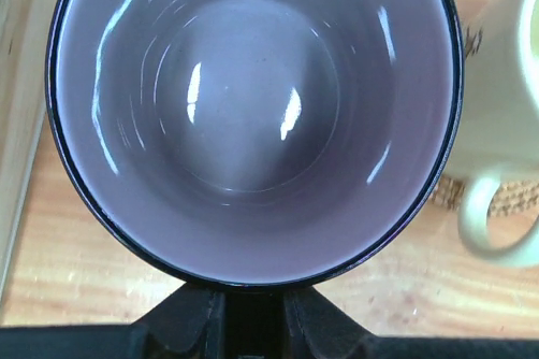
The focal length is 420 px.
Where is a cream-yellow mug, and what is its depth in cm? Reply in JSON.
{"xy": [526, 128], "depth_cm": 14.0}
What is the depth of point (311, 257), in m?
0.102
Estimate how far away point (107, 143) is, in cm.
10.4
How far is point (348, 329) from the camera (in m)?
0.081
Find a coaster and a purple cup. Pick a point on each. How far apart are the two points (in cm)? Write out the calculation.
Coaster: at (520, 196), depth ≈ 22.5 cm
Purple cup: at (255, 101), depth ≈ 13.5 cm
Gap across the image ≈ 14.6 cm
Depth gap = 22.5 - 13.5 = 9.0 cm
Distance = √(gap across the image² + depth gap²) = √(14.6² + 9.0²) = 17.2 cm
